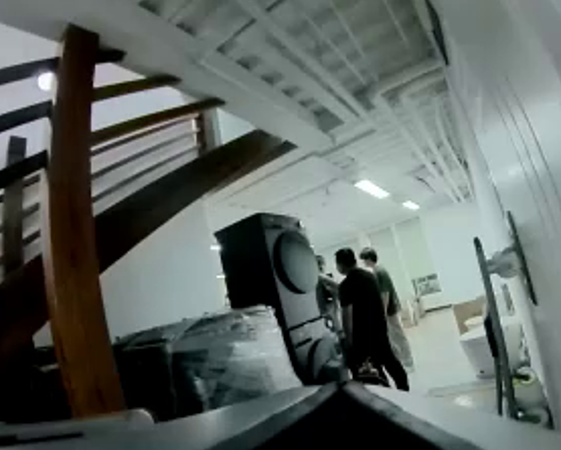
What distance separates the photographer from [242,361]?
50.44 inches

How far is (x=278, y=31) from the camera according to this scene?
136.4 centimetres

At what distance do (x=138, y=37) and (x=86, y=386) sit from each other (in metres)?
1.43

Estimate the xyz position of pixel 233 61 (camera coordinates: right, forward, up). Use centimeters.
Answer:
(-32.0, 183.6, 102.6)

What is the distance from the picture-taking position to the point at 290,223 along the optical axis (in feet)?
7.83

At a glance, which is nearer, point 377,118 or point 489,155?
point 489,155

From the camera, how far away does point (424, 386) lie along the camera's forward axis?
2.76 metres

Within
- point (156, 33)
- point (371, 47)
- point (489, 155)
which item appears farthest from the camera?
point (371, 47)

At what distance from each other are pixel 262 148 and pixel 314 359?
1555 millimetres

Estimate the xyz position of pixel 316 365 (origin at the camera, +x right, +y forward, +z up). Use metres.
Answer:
(0.232, 2.014, -0.987)

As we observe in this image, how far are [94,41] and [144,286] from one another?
2102 millimetres

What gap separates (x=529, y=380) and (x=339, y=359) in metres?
1.39

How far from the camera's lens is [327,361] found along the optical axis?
211.3 centimetres

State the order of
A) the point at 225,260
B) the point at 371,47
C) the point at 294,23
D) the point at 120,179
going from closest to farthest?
the point at 294,23 < the point at 371,47 < the point at 225,260 < the point at 120,179

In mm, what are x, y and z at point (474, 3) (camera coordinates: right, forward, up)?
(283, 350, 351)

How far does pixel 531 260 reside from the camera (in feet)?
2.24

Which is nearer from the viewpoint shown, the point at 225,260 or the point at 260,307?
the point at 260,307

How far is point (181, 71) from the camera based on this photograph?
157.4cm

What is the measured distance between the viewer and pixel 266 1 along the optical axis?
1.24m

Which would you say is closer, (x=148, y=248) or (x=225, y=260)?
(x=225, y=260)

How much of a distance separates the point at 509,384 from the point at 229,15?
2.36m

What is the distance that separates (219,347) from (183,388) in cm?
22.1

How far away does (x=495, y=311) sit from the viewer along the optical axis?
44.62 inches
